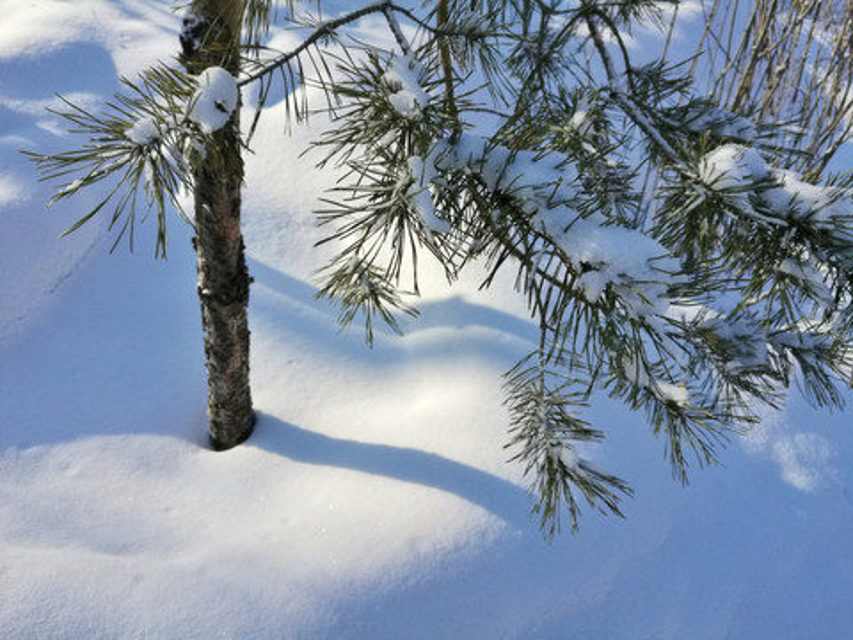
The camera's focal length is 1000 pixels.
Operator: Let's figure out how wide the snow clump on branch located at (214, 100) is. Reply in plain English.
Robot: I'd put it at 4.9 cm.
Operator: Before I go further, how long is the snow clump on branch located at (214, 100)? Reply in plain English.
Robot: 7.5 cm end to end.
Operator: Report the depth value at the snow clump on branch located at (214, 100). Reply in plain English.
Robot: Its depth is about 114.9 cm.
